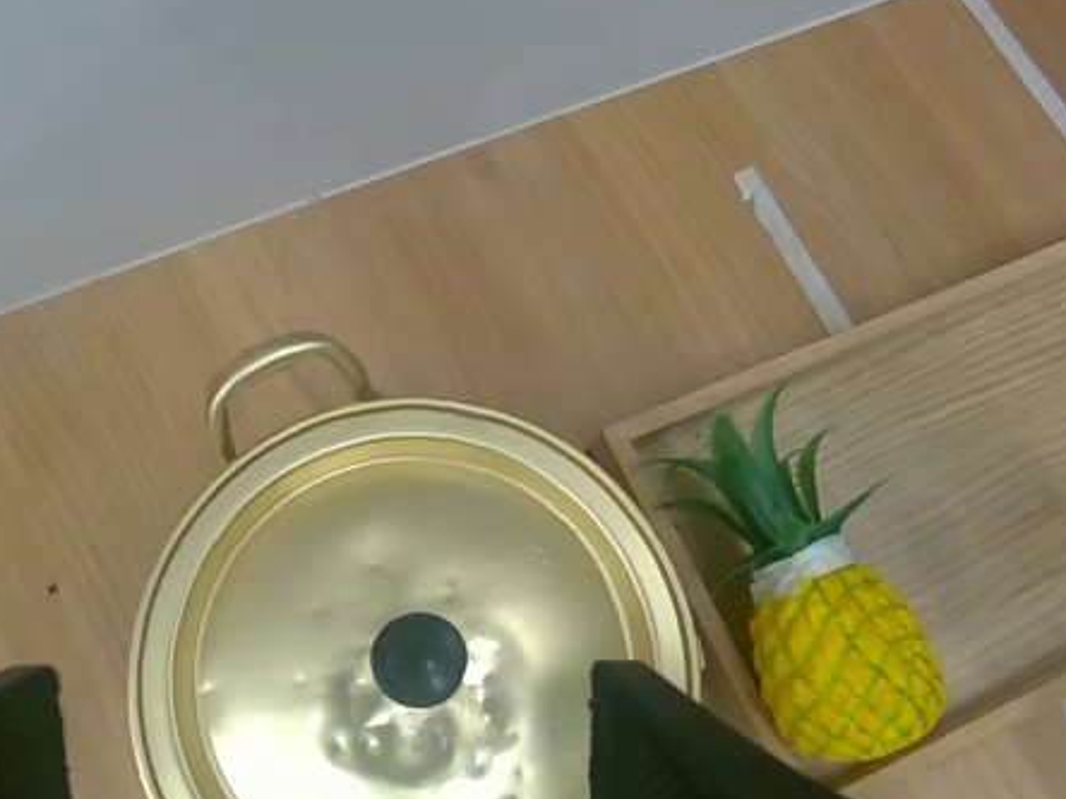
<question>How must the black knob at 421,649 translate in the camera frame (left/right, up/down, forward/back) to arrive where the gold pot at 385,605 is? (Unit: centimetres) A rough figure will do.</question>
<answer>left by 1 centimetre; up by 1 centimetre; forward by 3 centimetres</answer>
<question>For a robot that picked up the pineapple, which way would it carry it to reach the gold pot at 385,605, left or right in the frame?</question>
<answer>left</answer>
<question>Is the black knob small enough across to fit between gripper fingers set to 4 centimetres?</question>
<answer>yes</answer>
